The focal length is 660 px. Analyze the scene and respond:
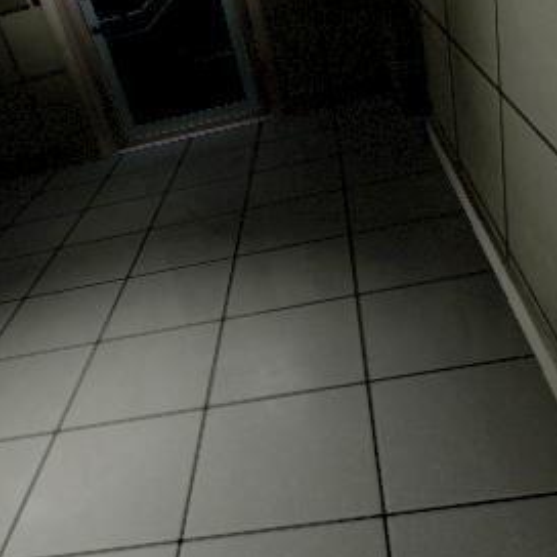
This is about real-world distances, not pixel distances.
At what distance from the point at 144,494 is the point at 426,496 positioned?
0.75 metres

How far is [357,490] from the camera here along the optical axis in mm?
1566

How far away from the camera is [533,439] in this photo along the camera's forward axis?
158cm

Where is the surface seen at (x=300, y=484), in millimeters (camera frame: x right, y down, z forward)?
(54, 531, 1627)

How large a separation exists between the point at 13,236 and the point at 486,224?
2.66m

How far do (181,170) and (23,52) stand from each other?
1.40 metres

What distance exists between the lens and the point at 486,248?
2.36 meters

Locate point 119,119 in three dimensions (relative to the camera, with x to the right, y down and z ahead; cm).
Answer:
(-113, -110, 478)

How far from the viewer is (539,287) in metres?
1.76

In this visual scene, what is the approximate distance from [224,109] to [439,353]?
3217 millimetres

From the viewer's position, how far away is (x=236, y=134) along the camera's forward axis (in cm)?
448

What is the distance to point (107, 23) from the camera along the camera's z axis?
449cm

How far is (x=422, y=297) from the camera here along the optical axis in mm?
2241

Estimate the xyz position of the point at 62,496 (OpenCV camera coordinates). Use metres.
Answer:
(-0.61, 0.62, 1.79)

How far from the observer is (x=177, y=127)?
15.8 ft

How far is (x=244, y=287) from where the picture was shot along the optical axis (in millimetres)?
2600

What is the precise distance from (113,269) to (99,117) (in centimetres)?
195

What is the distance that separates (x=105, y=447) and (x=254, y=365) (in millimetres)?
533
